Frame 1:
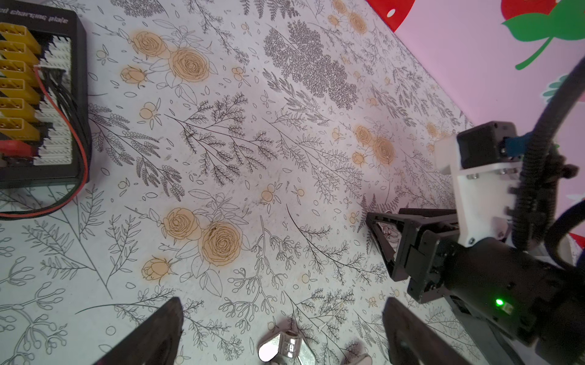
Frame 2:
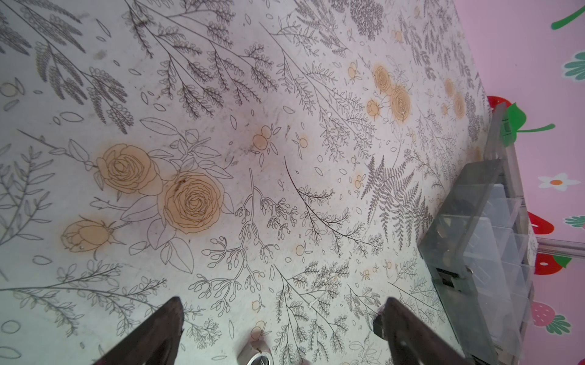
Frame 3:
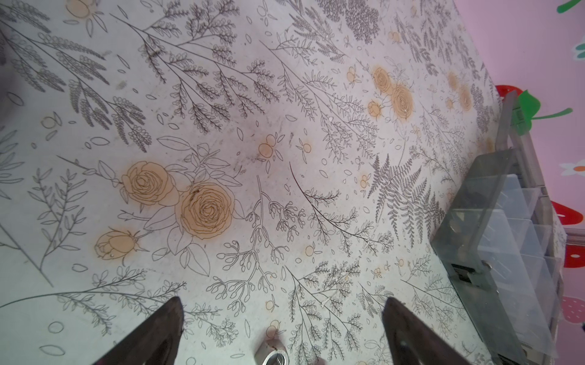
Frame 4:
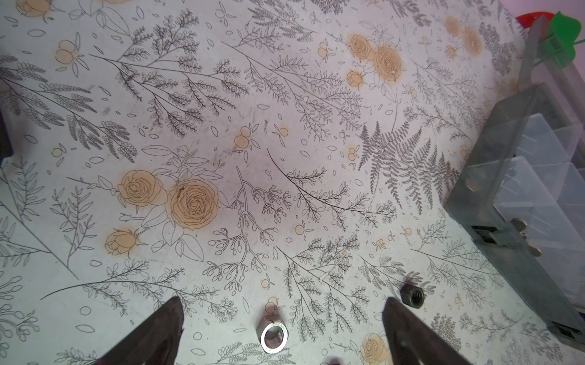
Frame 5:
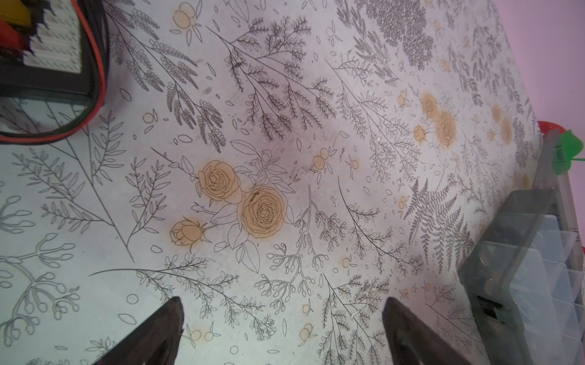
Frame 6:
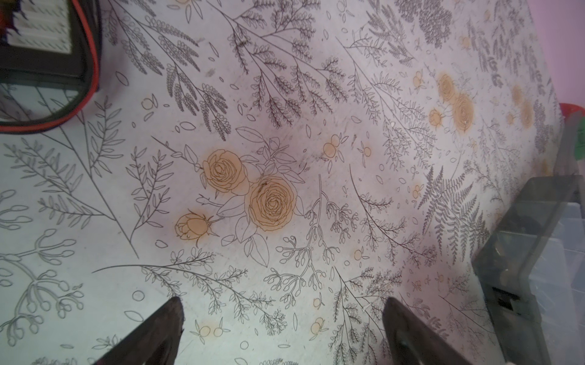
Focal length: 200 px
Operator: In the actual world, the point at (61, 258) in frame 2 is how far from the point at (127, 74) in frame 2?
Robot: ~10.3 centimetres
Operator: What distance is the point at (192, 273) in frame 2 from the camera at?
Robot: ~14.0 centimetres
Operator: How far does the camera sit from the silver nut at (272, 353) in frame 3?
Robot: ~15.8 centimetres
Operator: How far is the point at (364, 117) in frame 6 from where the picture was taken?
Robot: ~18.9 centimetres
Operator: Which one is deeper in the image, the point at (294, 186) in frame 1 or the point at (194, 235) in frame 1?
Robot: the point at (294, 186) in frame 1
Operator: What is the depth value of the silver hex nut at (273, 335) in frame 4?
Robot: ~17.4 centimetres
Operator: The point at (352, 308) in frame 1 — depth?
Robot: ~23.8 centimetres
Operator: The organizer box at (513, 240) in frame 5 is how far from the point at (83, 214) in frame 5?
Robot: ~43.9 centimetres
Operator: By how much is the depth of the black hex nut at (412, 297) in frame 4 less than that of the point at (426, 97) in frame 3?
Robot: 6.3 centimetres
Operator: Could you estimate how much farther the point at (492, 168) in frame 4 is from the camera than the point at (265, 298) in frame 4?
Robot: ~4.8 centimetres
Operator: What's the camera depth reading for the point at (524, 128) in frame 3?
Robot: ~43.8 centimetres
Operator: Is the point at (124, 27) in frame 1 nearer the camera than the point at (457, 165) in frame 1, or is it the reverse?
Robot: the point at (457, 165) in frame 1
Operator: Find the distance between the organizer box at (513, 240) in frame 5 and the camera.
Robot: ~26.4 centimetres
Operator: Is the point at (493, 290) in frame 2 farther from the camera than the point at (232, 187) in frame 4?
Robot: yes
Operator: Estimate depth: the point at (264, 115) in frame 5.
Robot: ~16.4 centimetres
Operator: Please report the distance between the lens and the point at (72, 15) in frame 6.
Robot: ~9.6 centimetres
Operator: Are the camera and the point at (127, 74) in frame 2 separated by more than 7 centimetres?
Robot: yes
